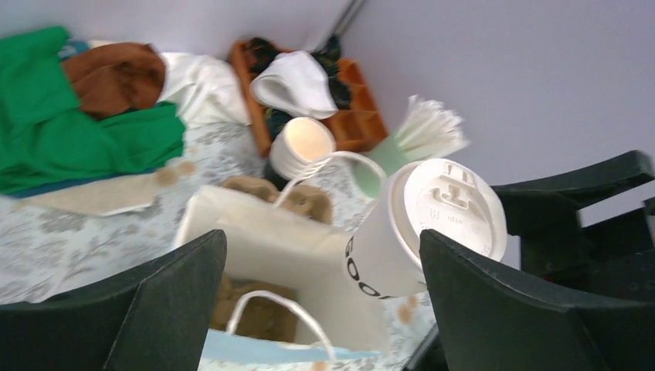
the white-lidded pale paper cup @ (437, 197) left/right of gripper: Right.
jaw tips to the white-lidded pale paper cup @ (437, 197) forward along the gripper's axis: 51 millimeters.
